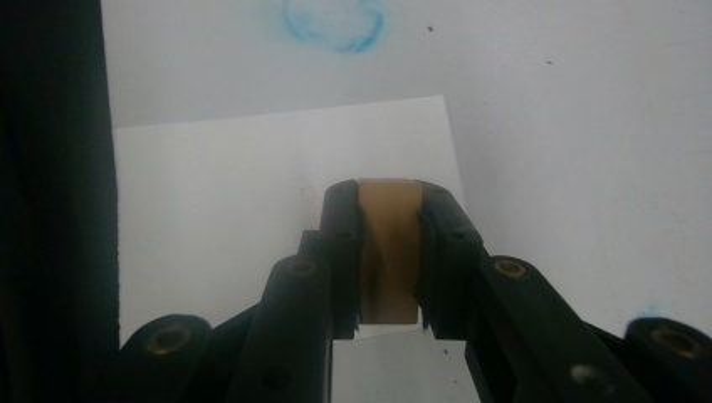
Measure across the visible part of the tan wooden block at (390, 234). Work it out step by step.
Actual span ≈ 3.8 cm
Edge pixels: (390, 180), (390, 323)
Span in pixels = 323 − 180 = 143 px
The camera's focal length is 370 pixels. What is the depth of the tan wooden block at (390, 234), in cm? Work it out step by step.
Depth = focal length × actual span ÷ span in pixels = 370 × 3.8 ÷ 143 = 9.8 cm
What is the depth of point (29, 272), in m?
0.145
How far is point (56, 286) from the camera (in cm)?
14.5
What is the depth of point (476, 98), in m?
0.178
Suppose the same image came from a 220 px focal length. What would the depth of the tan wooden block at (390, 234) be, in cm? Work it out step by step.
Depth = focal length × actual span ÷ span in pixels = 220 × 3.8 ÷ 143 = 5.8 cm
